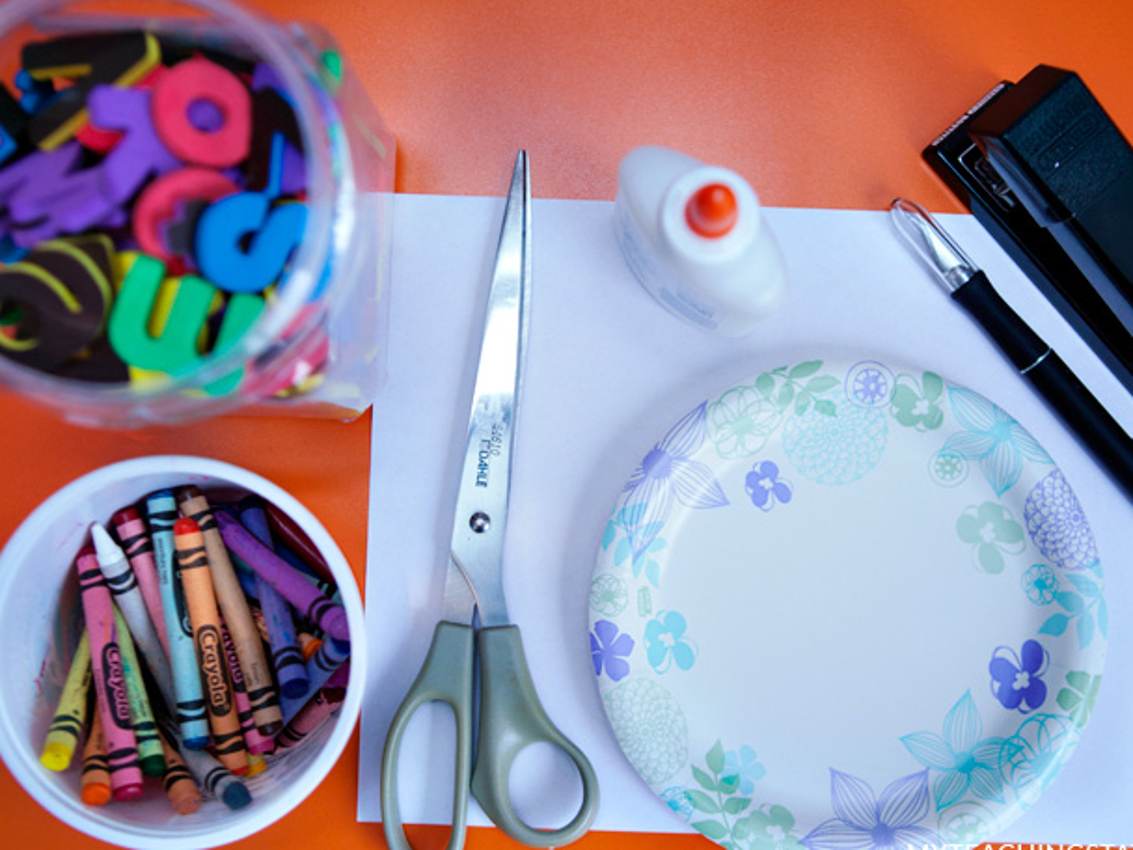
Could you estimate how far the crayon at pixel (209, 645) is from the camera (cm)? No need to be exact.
38 centimeters
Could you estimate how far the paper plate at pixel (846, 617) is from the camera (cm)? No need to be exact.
42 centimeters
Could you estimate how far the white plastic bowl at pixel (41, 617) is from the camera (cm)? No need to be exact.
38 centimeters
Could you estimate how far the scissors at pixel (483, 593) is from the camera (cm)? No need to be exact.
40 centimeters
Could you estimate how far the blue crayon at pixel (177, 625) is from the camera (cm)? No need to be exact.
38 centimeters
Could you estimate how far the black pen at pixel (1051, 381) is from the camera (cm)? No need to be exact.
41 centimeters
